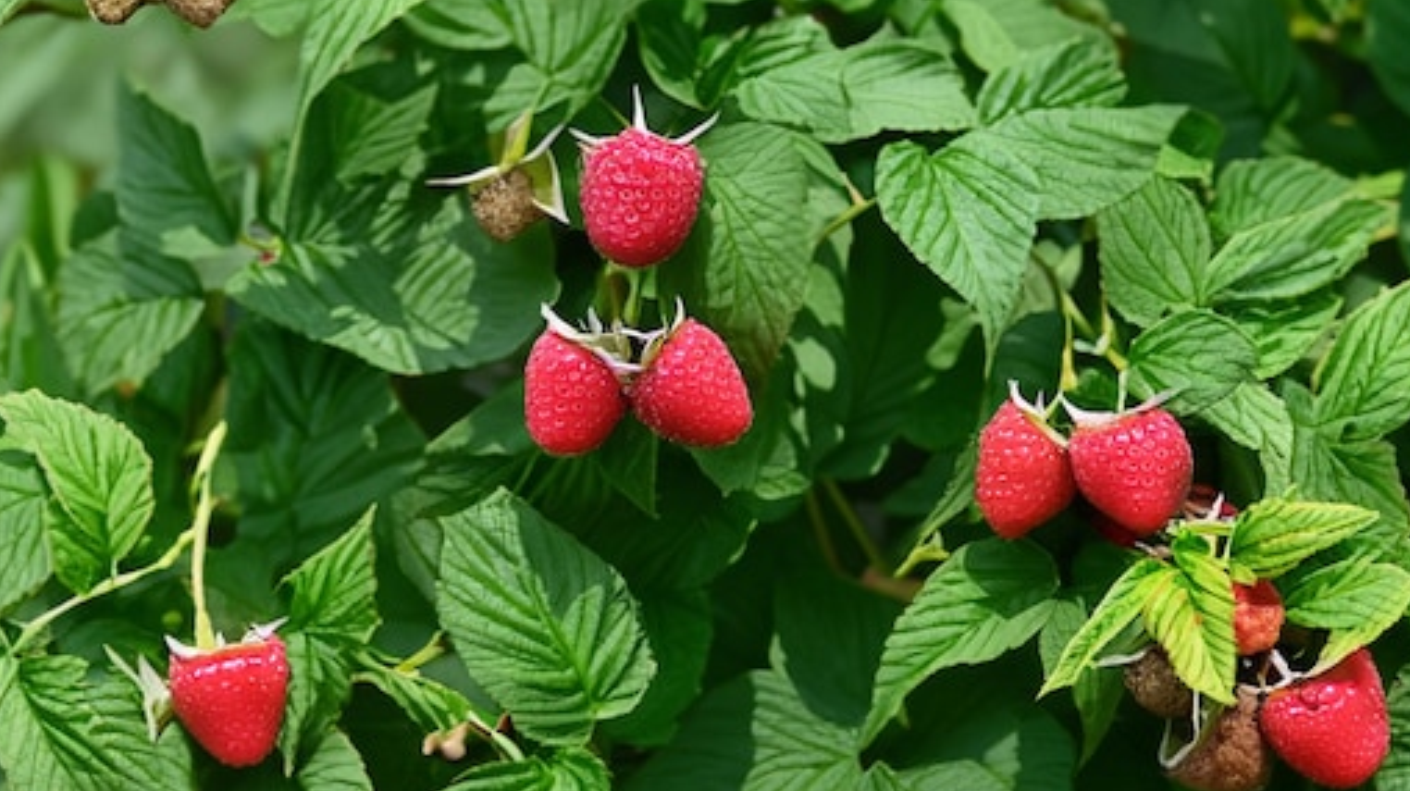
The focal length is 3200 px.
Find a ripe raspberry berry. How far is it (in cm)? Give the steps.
Pixel: (639, 192)
Endpoints: (625, 265), (639, 98)
Apparent size = √((639 − 625)² + (265 − 98)²) = 168 px
Physical size ≈ 2.7 cm
Distance from the camera = focal length × physical size ÷ apparent size = 3200 × 2.7 ÷ 168 = 51.4 cm
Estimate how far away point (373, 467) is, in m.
0.60
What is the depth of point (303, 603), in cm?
55.5
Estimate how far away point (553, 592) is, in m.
0.54
